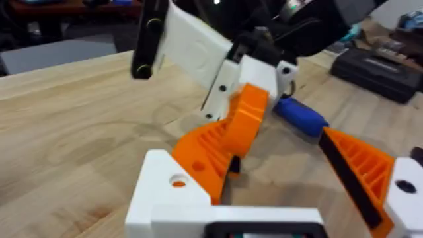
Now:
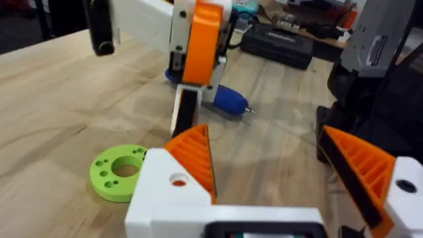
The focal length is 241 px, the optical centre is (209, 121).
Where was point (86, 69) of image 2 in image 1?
[183, 71]
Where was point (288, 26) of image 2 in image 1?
[391, 55]
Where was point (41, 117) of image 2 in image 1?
[144, 105]
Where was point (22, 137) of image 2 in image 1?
[128, 118]
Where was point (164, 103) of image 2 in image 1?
hidden
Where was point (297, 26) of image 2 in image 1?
[404, 56]
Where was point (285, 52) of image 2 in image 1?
[383, 82]
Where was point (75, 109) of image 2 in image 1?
[169, 103]
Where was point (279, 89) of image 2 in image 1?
[369, 120]
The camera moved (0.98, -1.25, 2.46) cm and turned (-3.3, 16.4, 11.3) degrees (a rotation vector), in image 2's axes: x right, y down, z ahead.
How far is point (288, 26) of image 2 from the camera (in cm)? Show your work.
Same point in image 1: (391, 55)
Lens distortion: small
Corrected for the turn = (391, 55) rotated by (3.3, -16.4, -11.3) degrees = (288, 26)
Parallax in x = 288 - 288 = 0 px, too small to triangulate
Depth by eye ~ 155.4 cm
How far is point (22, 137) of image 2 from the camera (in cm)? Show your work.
Same point in image 1: (128, 118)
Lens distortion: small
Corrected for the turn = (128, 118) rotated by (3.3, -16.4, -11.3) degrees = (41, 129)
Parallax in x = 41 - 22 = 19 px
Pixels from centre = 41 - 209 = -168 px
Depth = (focal length * move right - pixels from centre * move ahead) / parallax = (241 * 0.98 - (-168) * 2.46) / 19 = (236.18 - (-413.28)) / 19 = 649.46 / 19 = 34.2 cm
